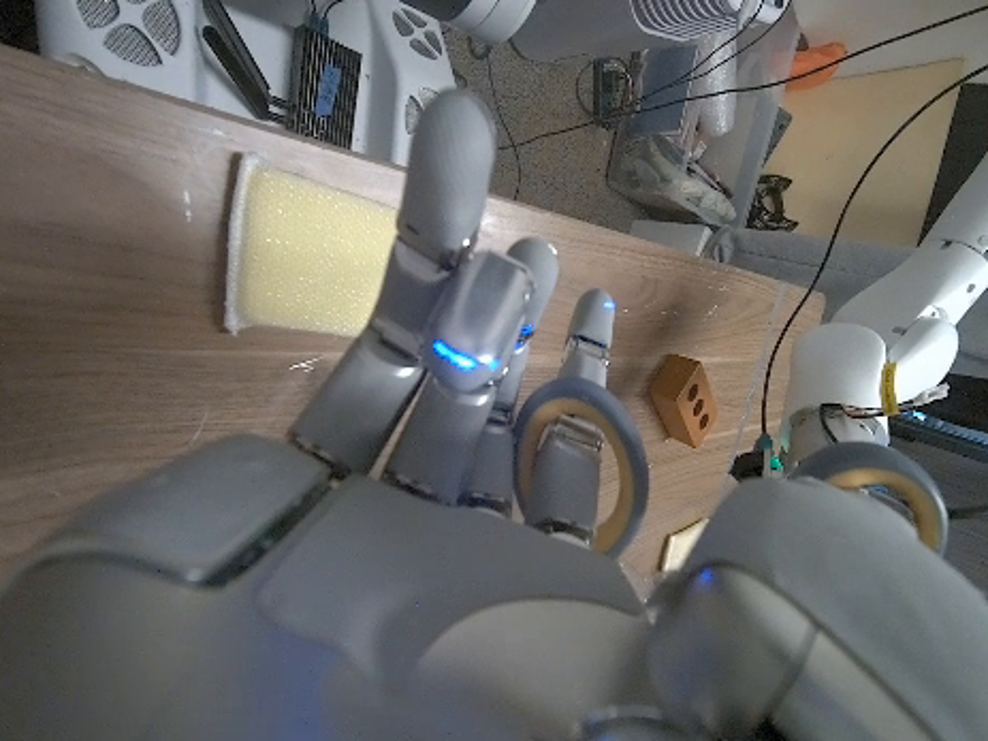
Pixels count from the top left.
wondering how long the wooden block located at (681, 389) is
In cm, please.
11.1 cm

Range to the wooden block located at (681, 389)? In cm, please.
52.2 cm

